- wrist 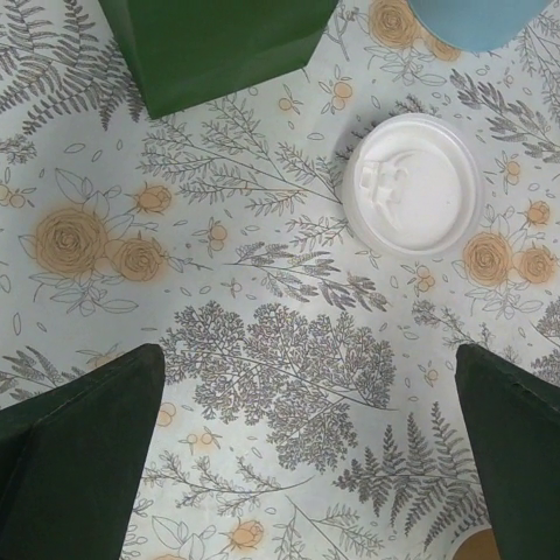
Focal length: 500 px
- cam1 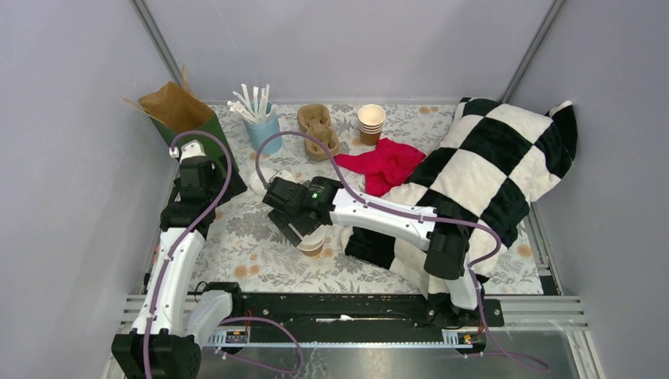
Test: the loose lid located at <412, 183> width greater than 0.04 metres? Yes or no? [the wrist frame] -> Yes
